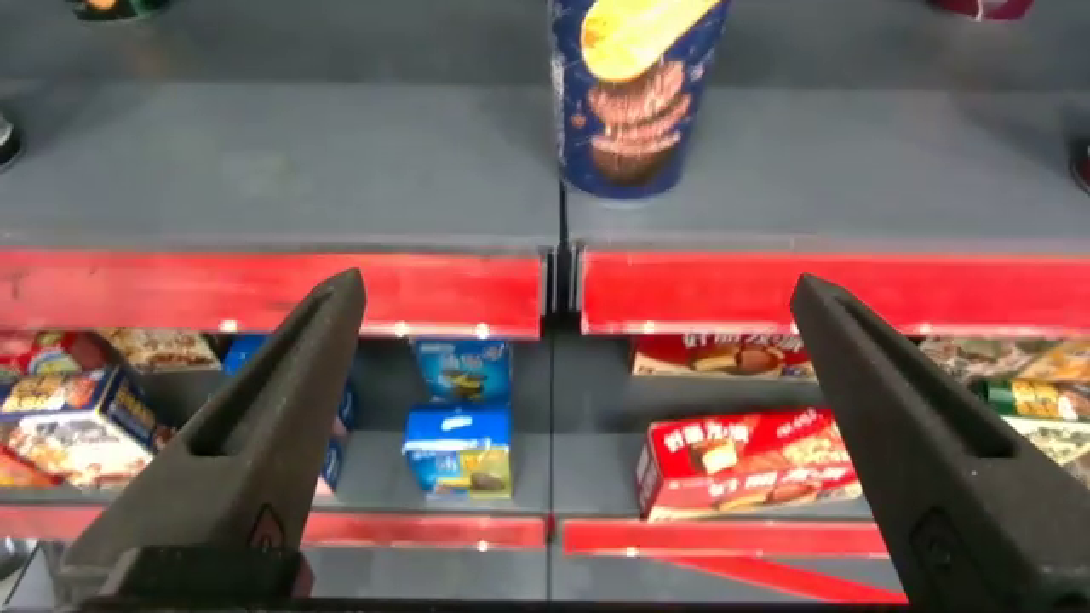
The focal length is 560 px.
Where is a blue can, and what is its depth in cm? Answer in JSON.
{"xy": [634, 45], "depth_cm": 21.8}
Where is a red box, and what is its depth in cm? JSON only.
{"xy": [736, 462], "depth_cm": 51.2}
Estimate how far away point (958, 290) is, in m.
0.28
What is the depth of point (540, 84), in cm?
35.2
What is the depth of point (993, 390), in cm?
49.6
